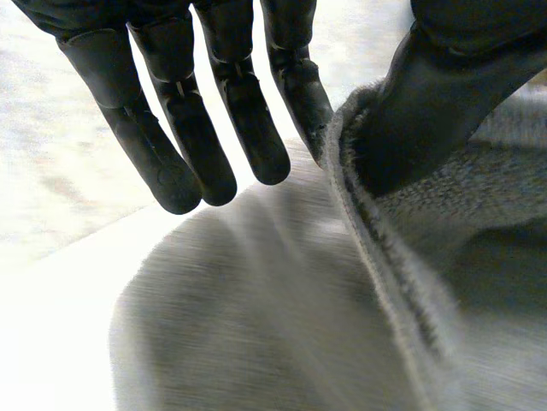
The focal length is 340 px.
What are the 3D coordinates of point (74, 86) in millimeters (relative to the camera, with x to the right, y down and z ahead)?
(-342, -210, 570)

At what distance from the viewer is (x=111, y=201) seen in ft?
2.049

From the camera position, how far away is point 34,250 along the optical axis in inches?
21.90

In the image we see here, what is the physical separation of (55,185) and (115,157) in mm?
109

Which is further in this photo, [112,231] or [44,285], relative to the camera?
[112,231]

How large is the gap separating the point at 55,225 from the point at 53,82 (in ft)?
0.785

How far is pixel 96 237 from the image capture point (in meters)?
0.582

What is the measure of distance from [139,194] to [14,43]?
302mm

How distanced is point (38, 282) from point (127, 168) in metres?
0.255

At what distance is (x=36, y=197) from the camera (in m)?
0.551

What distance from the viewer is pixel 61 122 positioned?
1.850 feet

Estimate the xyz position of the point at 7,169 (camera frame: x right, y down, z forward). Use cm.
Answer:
(-42.2, -6.2, 52.4)

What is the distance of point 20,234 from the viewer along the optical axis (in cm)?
54.2

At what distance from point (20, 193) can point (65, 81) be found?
201mm

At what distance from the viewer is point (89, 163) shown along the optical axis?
59.5 cm

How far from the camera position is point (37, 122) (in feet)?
1.782

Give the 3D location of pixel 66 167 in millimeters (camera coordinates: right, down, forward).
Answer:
(-359, -71, 574)

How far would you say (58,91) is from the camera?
557mm

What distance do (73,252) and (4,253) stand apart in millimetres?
107

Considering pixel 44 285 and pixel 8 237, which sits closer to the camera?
pixel 44 285
